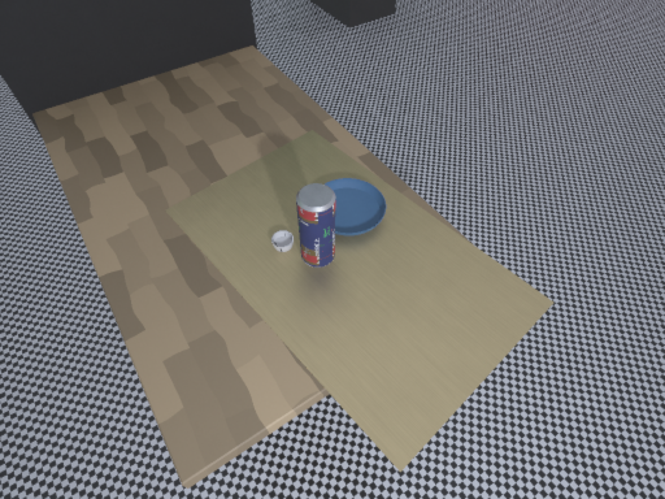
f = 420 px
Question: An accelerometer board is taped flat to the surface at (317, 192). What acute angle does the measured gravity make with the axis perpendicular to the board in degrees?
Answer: 0 deg

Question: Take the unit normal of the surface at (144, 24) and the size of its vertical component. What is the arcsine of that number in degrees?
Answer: 0 deg

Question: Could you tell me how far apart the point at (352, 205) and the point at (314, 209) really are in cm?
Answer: 19 cm

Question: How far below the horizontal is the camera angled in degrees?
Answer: 53 deg

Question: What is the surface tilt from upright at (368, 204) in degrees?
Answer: 89 deg

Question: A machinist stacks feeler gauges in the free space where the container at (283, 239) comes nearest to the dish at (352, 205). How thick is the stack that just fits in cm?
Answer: 5 cm

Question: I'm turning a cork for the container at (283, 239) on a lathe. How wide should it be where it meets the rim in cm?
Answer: 3 cm

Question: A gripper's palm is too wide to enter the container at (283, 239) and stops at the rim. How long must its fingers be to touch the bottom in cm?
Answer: 1 cm

